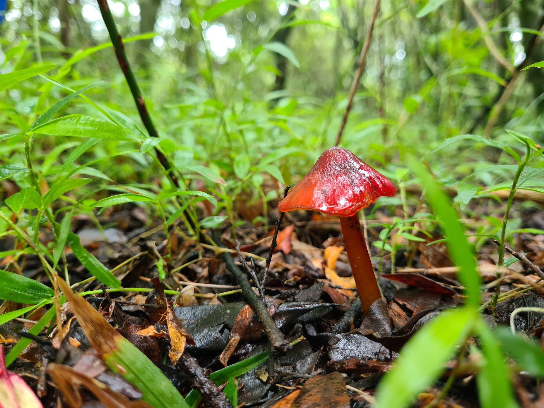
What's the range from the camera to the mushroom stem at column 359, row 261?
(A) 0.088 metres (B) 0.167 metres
B

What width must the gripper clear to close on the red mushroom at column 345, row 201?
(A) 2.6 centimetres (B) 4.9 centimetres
B

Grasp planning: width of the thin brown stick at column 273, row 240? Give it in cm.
0.2 centimetres

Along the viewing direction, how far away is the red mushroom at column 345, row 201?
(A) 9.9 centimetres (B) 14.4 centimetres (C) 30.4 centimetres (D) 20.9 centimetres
B

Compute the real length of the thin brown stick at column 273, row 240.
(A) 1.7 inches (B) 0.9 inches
A

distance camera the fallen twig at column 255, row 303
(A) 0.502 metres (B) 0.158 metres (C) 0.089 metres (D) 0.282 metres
B

